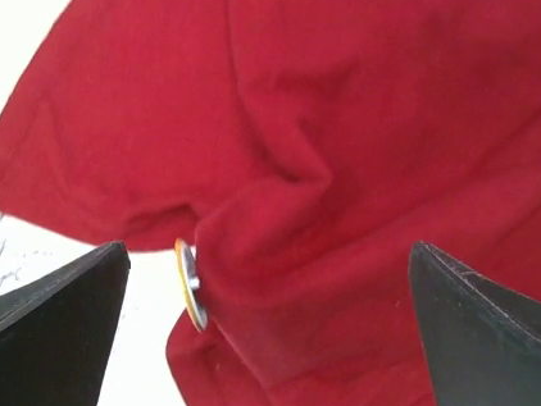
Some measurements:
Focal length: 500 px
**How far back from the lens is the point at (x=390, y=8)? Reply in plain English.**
Somewhere near 358 mm.

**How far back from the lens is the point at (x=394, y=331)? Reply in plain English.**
Somewhere near 313 mm.

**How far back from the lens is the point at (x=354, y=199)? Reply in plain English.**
Somewhere near 338 mm.

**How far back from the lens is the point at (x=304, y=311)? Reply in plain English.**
Somewhere near 312 mm.

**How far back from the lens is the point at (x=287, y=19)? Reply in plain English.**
Somewhere near 369 mm.

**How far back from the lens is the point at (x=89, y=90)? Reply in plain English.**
Somewhere near 385 mm.

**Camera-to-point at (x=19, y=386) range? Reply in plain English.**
Depth: 93 mm.

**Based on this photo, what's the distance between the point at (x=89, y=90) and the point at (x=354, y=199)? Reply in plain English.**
It's about 218 mm.

